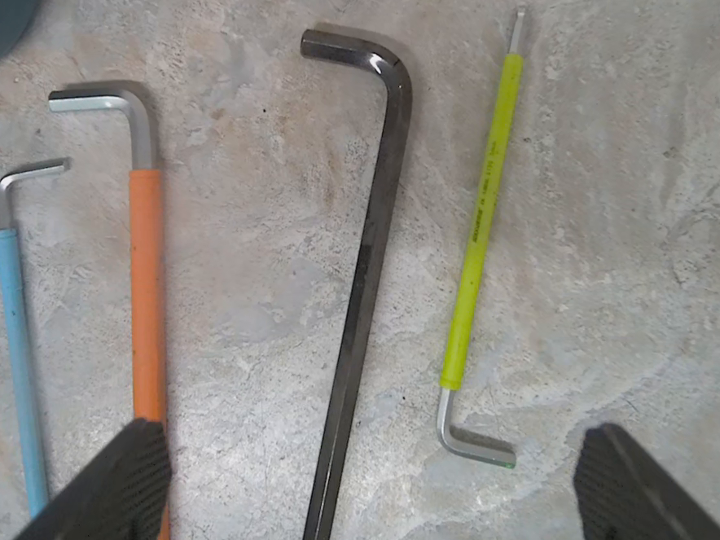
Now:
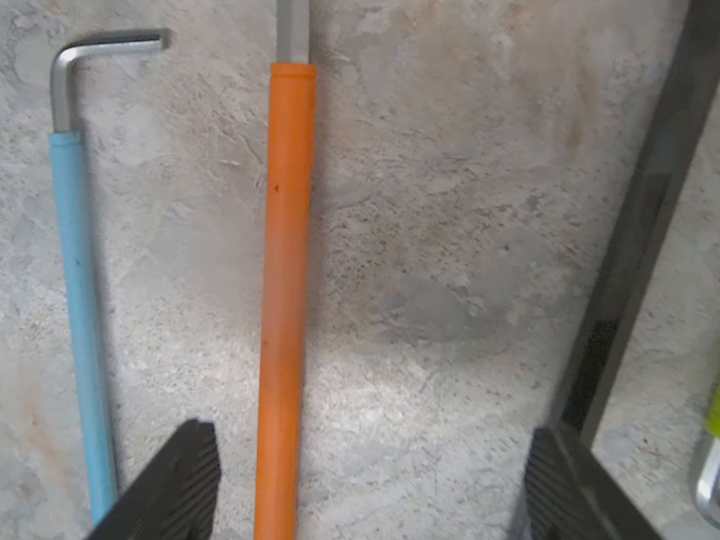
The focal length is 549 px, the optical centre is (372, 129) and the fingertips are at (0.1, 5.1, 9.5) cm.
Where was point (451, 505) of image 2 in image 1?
[276, 461]
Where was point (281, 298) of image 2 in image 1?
[145, 326]
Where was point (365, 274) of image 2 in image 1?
[204, 301]
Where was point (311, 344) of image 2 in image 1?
[171, 355]
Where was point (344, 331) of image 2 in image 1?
[193, 342]
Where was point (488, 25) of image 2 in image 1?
[267, 131]
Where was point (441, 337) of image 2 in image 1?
[257, 339]
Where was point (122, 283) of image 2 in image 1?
[45, 326]
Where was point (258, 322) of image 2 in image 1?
[132, 344]
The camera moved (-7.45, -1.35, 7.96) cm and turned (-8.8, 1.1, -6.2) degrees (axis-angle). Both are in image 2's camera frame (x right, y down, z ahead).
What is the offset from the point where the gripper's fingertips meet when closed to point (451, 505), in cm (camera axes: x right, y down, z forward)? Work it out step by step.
Match in image 1: (276, 461)
Lens distortion: small
With the camera's turn undone = (276, 461) rotated by (8.8, -1.1, 6.2) degrees = (244, 344)
Parallax in x = 244 − 451 = -207 px
Pixels from centre = 244 − 372 = -128 px
Depth = (focal length × move right − pixels from centre × move ahead) ÷ parallax = (549 × (-7.45) − (-128) × 7.96) ÷ (-207) = (-4090.05 − (-1018.88)) ÷ (-207) = -3071.17 ÷ (-207) = 14.8 cm
Right of the camera ≈ 2.1 cm
Down from the camera ≈ 9.4 cm
From the fingertips = (right, down, depth) − fingertips = (2.1, 9.4, 14.8) − (0.1, 5.1, 9.5) = (2.0, 4.3, 5.3) cm
Is that point where the fingertips would close? no
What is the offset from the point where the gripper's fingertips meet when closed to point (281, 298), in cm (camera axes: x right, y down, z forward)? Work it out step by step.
Match in image 1: (145, 326)
Lens distortion: small
With the camera's turn undone = (145, 326) rotated by (8.8, -1.1, 6.2) degrees = (127, 211)
Parallax in x = 127 − 281 = -154 px
Pixels from centre = 127 − 372 = -245 px
Depth = (focal length × move right − pixels from centre × move ahead) ÷ parallax = (549 × (-7.45) − (-245) × 7.96) ÷ (-154) = (-4090.05 − (-1950.2)) ÷ (-154) = -2139.85 ÷ (-154) = 13.9 cm
Right of the camera ≈ -2.3 cm
Down from the camera ≈ 4.0 cm
From the fingertips = (right, down, depth) − fingertips = (-2.3, 4.0, 13.9) − (0.1, 5.1, 9.5) = (-2.4, -1.1, 4.4) cm
Is that point where the fingertips would close? no
